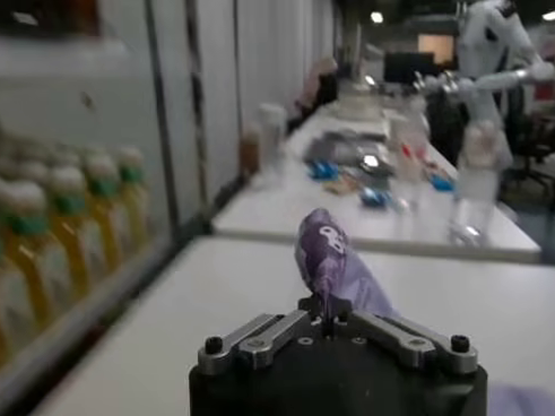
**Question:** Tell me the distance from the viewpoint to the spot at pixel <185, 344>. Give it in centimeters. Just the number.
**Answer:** 41.1

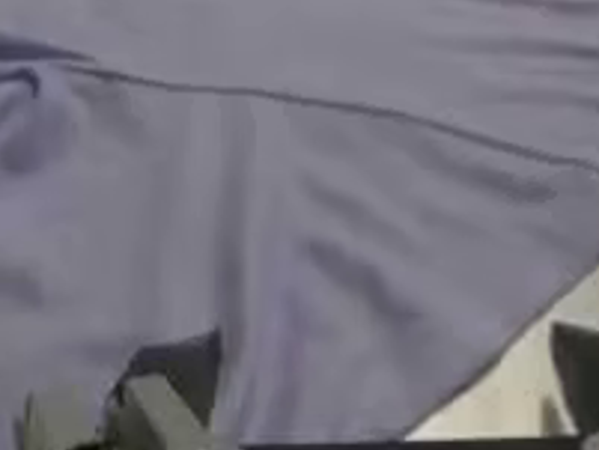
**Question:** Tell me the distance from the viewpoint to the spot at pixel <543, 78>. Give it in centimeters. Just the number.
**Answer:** 34.0

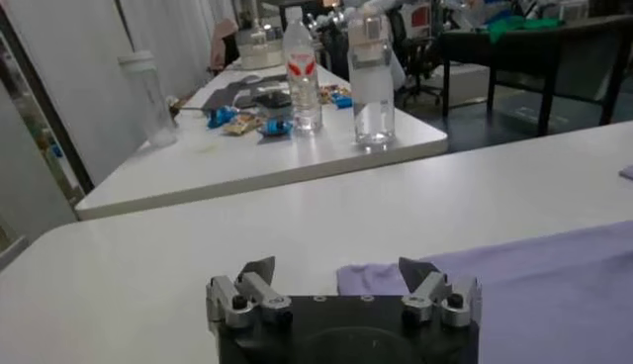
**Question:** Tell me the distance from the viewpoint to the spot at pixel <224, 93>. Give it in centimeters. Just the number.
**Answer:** 116.0

